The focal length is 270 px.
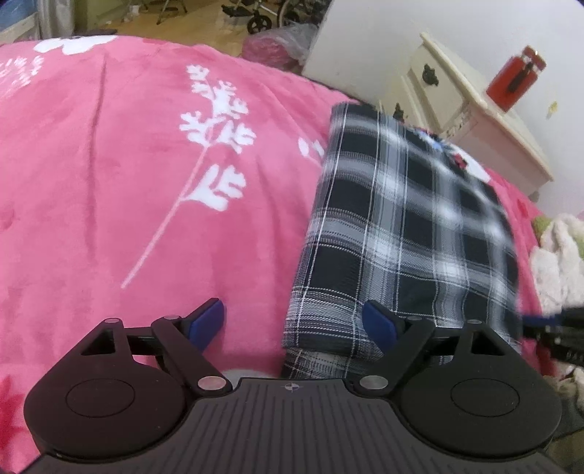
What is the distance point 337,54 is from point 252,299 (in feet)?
4.021

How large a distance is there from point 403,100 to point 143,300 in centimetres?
93.1

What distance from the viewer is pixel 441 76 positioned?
56.5 centimetres

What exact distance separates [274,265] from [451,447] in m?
0.153

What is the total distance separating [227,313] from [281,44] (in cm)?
136.2

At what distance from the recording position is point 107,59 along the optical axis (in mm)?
219

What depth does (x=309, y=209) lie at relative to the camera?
0.683 ft

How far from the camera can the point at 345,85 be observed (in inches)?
44.59

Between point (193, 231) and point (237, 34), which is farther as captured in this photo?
point (237, 34)

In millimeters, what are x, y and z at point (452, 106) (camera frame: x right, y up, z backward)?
(382, 321, -520)

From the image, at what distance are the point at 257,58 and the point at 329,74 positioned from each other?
0.385 m

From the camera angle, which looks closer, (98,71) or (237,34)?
(98,71)

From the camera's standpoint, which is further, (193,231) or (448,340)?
(193,231)

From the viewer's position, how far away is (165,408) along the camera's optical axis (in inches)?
1.79

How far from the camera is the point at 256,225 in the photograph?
0.186 m

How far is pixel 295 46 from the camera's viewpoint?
109.5cm

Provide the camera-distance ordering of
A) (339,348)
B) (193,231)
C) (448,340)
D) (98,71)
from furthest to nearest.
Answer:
(98,71) > (193,231) > (339,348) > (448,340)

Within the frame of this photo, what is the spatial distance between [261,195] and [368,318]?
0.117m

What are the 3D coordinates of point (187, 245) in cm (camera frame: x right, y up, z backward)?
(-6.8, -0.3, -16.5)

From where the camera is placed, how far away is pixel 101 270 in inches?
5.44

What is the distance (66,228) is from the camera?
0.138 metres

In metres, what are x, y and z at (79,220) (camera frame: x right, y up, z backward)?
(-0.146, 0.013, -0.143)

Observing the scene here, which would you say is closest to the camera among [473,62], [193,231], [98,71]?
[193,231]
